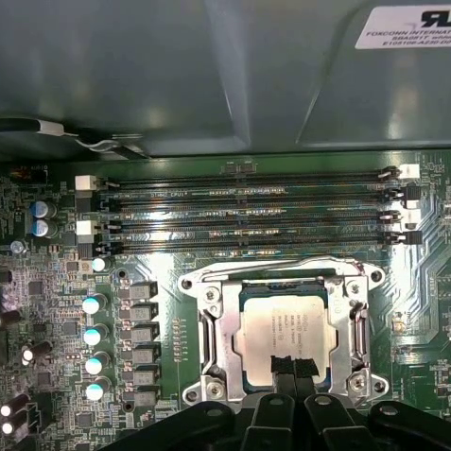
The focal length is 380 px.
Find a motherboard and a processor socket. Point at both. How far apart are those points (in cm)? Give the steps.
Motherboard: pixel (144, 286), depth ≈ 18.0 cm
Processor socket: pixel (259, 316), depth ≈ 18.0 cm
Gap in the image plane ≈ 5.8 cm
Depth gap = 18.0 - 18.0 = 0.0 cm
Straight-line distance = √(gap in the image plane² + depth gap²) = √(5.8² + 0.0²) = 5.8 cm
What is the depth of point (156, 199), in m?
0.185
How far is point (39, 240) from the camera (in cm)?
18.5
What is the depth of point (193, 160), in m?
0.187
